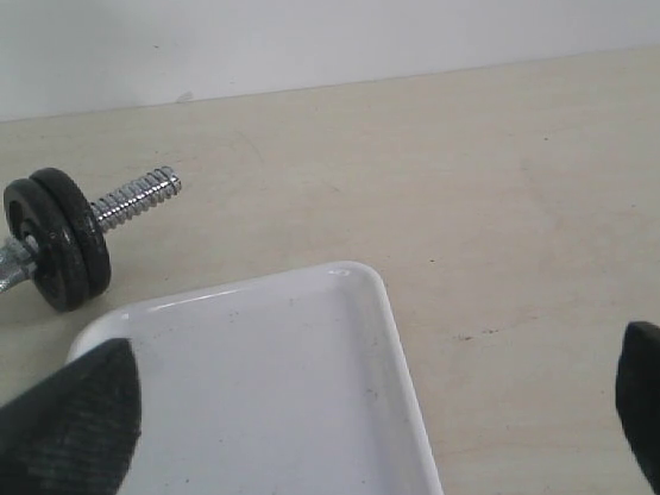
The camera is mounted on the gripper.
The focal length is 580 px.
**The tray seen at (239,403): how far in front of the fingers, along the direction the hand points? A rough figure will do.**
16 centimeters more.

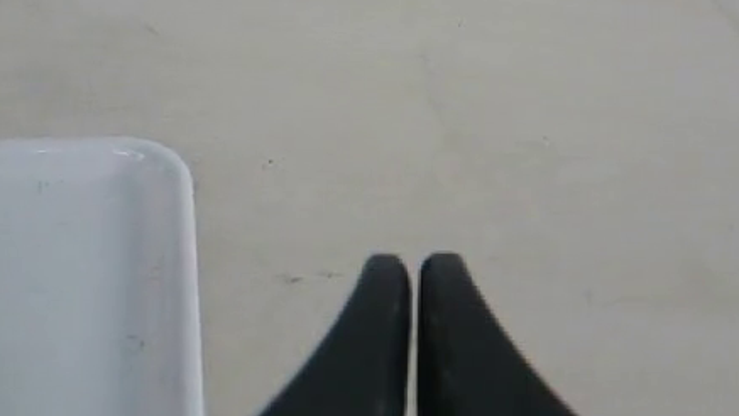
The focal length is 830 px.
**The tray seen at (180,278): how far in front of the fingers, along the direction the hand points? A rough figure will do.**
19 centimeters more.

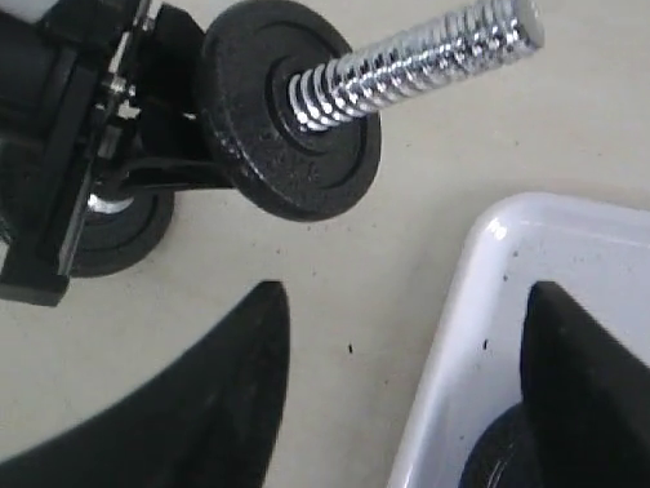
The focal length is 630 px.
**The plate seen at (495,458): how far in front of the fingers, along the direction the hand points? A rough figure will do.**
8 centimeters more.

